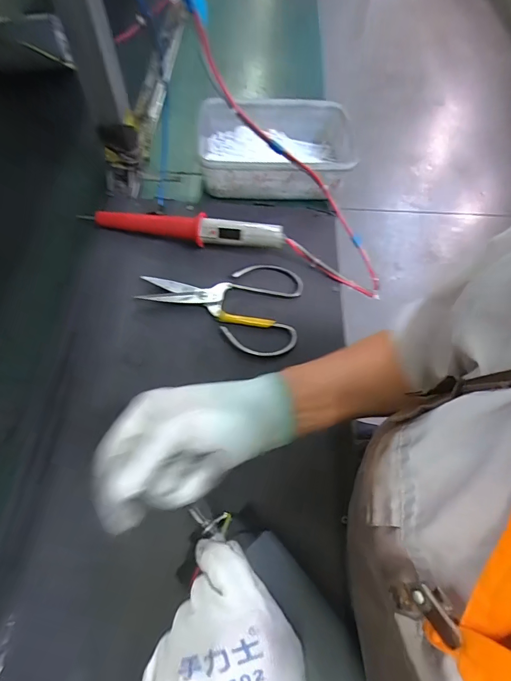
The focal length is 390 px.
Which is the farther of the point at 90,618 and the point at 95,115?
the point at 95,115

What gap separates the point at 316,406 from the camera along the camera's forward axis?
0.319 metres

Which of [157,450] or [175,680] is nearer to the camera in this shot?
[175,680]

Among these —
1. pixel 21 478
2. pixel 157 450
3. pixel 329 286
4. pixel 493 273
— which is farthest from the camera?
pixel 329 286

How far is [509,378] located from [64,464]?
0.384 meters

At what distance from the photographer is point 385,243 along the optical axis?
1560 millimetres

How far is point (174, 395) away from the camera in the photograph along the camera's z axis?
292 mm

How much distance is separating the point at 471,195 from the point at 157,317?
6.098 feet

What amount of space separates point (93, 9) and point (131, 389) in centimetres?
41.6

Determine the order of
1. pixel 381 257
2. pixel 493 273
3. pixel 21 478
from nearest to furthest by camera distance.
pixel 493 273
pixel 21 478
pixel 381 257

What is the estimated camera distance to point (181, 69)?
671mm

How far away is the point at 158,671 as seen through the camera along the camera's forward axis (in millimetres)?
230

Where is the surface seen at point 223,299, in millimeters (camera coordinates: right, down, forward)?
(-41, -51, 486)

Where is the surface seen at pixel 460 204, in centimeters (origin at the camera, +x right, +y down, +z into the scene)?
(96.1, -64.1, 182.6)

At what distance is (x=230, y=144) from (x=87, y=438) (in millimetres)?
491

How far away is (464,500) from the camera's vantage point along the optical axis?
184mm

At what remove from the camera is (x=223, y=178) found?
54.7 centimetres

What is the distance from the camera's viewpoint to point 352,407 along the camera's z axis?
333 millimetres

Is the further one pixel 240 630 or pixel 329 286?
pixel 329 286

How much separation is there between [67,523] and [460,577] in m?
0.325

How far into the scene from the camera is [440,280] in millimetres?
1490

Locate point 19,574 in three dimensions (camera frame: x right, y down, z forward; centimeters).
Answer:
(-20.7, 20.5, 34.0)

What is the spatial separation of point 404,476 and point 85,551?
29.2 cm
